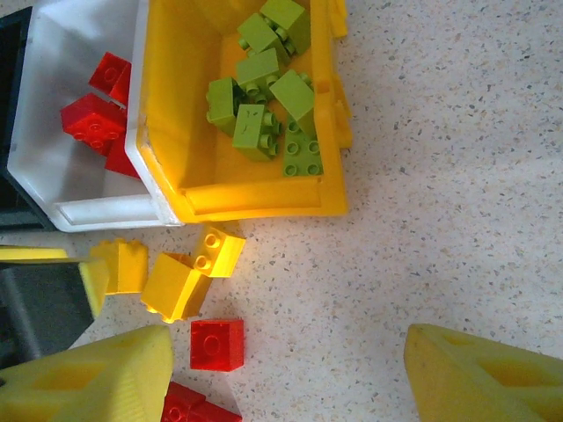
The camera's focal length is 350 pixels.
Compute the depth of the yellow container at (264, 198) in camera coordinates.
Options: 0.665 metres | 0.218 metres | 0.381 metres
0.218 metres
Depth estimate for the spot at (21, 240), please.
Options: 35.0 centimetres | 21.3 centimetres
35.0 centimetres
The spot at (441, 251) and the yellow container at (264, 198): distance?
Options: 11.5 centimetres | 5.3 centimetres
11.5 centimetres
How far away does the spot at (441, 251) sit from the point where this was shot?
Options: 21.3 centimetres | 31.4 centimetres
21.3 centimetres
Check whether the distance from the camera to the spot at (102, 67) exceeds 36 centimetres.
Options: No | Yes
No
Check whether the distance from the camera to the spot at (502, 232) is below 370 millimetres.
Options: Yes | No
Yes
